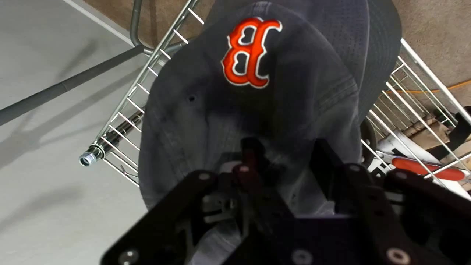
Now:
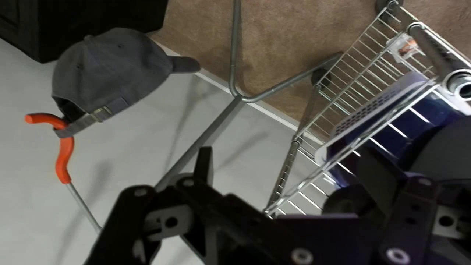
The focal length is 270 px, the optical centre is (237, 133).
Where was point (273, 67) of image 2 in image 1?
[188, 26]
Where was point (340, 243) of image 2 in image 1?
on the gripper
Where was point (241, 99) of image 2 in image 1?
[143, 50]
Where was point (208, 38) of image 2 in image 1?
out of view
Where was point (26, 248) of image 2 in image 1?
out of view
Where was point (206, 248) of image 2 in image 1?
on the gripper
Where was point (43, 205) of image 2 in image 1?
out of view
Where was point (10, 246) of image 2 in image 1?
out of view
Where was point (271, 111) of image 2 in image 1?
hidden
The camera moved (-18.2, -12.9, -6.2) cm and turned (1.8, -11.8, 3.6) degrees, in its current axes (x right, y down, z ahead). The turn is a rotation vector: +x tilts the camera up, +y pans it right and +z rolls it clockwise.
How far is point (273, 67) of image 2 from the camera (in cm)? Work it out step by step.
Same point in image 1: (188, 26)
Lens distortion: small
With the camera's turn undone = (188, 26) rotated by (-1.8, 11.8, -3.6) degrees = (238, 39)
Parallax in x = 238 - 273 = -35 px
Pixels from centre = 238 - 237 = 1 px
Depth = (focal length * move right - pixels from centre * move ahead) / parallax = (270 * (-18.2) - 1 * (-6.2)) / (-35) = (-4914 - (-6.2)) / (-35) = -4907.8 / (-35) = 140.2 cm
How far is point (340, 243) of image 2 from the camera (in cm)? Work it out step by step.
Same point in image 1: it moves with the camera, so can't triangulate
Estimated depth: about 8.4 cm
